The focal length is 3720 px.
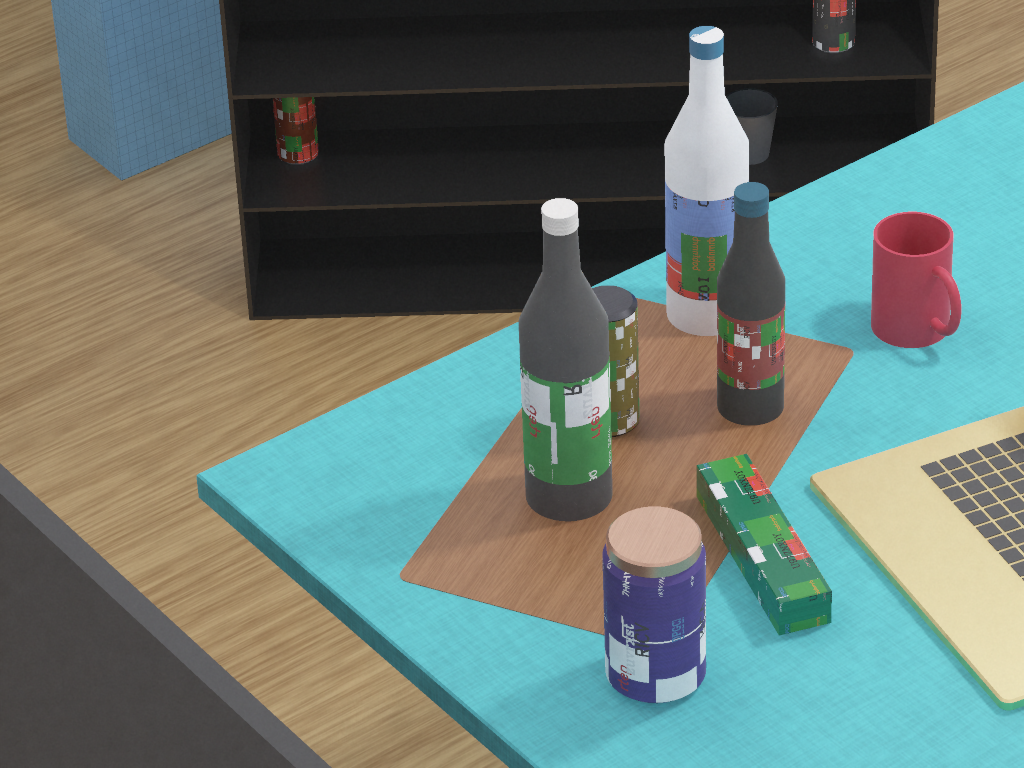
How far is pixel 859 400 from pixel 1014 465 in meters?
0.171

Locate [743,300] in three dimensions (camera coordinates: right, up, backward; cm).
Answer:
(20.1, 7.3, -323.3)

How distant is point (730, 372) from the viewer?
3287mm

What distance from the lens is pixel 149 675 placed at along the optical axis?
2.820 m

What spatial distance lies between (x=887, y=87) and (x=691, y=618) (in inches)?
75.30

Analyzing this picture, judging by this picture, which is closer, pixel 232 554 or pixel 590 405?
pixel 590 405

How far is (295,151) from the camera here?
186.17 inches

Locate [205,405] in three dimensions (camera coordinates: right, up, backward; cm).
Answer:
(-38.2, -2.7, -463.3)

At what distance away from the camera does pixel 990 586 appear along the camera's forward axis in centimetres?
310.8

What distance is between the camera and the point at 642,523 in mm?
2974

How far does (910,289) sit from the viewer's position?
3.360 meters

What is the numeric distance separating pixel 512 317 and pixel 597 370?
1.631m

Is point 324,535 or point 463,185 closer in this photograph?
point 324,535

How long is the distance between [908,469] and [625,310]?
11.14 inches

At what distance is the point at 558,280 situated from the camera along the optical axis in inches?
121.60

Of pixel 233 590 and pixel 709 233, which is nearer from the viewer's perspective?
pixel 709 233

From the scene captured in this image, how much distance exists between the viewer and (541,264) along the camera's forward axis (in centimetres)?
484.3
